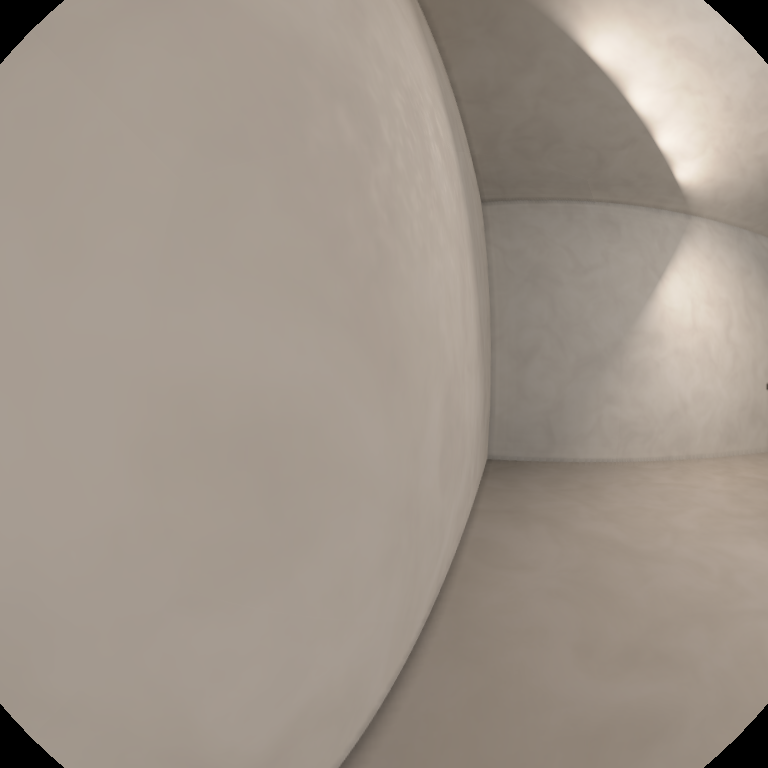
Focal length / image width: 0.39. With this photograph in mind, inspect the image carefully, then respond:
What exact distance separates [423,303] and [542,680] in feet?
2.75

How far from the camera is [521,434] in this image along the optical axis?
112.94 inches

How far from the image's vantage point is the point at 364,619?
11.44 inches

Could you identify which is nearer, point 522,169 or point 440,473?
point 440,473

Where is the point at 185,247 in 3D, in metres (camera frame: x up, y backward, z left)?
(0.064, -0.109, 0.093)

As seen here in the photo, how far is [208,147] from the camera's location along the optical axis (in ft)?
0.34

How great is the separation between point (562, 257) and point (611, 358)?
1231 millimetres

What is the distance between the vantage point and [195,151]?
99mm

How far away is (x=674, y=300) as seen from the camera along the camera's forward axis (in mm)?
2183

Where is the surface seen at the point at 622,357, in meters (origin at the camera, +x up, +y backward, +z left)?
(0.279, -2.468, -2.509)

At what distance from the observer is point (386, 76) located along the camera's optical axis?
1.054 feet

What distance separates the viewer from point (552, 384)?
9.091ft

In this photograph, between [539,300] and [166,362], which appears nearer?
[166,362]

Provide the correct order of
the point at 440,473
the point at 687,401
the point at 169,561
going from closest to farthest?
the point at 169,561
the point at 440,473
the point at 687,401

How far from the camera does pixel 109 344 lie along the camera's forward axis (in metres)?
0.08

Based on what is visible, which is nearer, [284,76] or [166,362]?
[166,362]

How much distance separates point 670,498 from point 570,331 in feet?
6.50

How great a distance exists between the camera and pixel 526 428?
285.2 cm

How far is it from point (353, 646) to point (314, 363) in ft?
1.09

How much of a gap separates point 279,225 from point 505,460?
3162mm

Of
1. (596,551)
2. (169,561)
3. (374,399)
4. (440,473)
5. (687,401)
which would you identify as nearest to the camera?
(169,561)

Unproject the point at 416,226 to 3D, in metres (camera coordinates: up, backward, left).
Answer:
(0.262, -0.453, -0.054)

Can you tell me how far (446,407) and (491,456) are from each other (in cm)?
259.2
